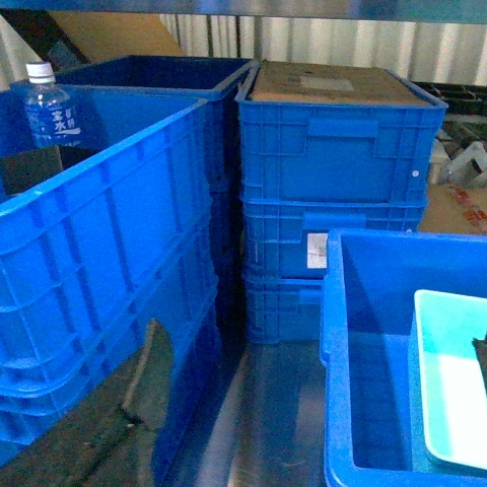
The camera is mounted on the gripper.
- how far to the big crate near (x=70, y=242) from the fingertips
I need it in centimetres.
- 29.7 centimetres
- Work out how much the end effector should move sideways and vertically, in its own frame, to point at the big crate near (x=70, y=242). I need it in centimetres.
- 18.6 centimetres to the left, 9.0 centimetres down
